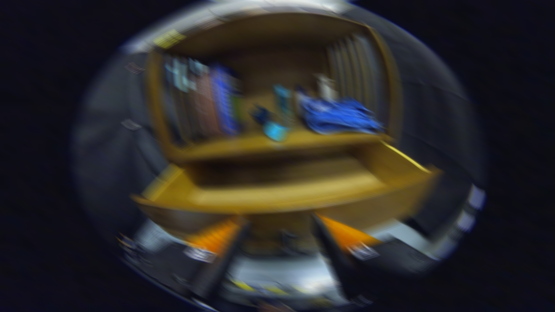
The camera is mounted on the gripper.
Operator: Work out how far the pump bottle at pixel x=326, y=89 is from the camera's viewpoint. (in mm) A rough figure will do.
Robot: about 434 mm
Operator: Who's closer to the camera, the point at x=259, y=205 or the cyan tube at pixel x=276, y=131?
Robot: the point at x=259, y=205
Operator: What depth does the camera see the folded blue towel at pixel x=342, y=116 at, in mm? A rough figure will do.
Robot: about 287 mm
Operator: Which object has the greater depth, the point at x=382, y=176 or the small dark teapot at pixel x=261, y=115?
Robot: the small dark teapot at pixel x=261, y=115
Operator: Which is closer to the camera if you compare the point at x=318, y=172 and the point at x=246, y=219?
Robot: the point at x=246, y=219
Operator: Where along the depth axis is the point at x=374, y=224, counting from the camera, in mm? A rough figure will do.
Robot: about 149 mm
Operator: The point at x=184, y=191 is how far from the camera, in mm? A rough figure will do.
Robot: about 277 mm
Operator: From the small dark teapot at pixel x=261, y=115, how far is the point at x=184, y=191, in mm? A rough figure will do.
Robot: about 354 mm
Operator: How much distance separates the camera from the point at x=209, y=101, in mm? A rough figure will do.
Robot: about 364 mm
